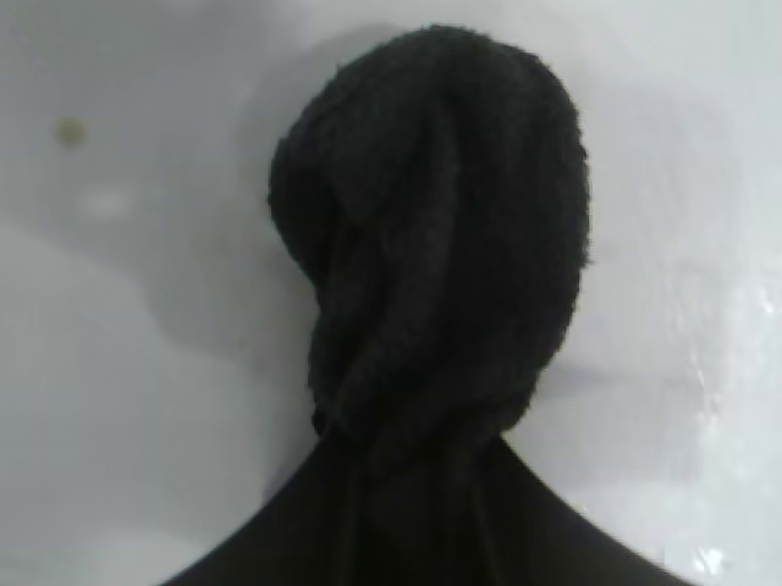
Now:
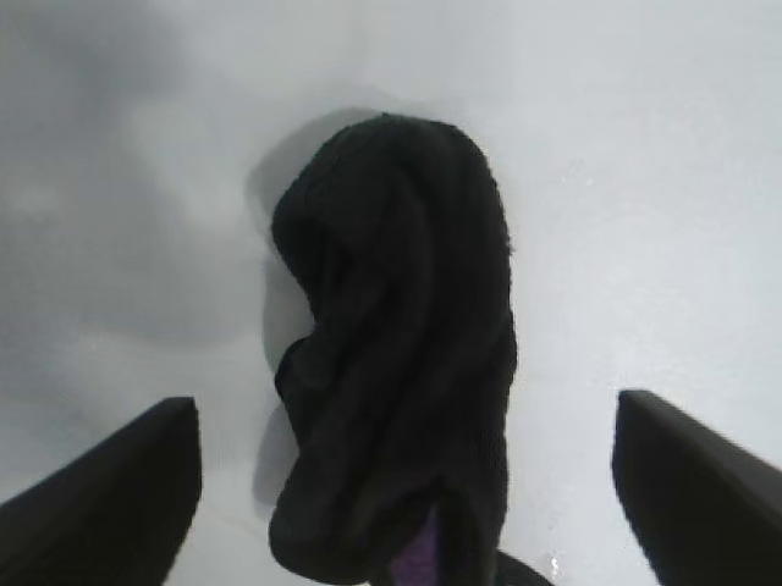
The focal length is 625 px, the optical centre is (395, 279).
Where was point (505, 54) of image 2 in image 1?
out of view
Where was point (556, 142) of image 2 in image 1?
out of view
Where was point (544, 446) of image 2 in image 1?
out of view
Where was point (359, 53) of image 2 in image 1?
out of view
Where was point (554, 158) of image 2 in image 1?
out of view
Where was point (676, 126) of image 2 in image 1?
out of view
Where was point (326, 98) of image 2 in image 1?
out of view
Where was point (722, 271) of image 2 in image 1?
out of view
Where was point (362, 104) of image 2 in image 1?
out of view
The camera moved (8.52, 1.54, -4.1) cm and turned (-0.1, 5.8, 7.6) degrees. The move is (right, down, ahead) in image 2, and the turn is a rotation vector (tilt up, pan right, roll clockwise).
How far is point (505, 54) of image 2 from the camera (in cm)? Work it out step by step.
In image 1: out of view, so can't triangulate
Depth by eye ~ 17.4 cm
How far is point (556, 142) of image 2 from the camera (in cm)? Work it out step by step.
In image 1: out of view, so can't triangulate
Depth by eye ~ 17.6 cm
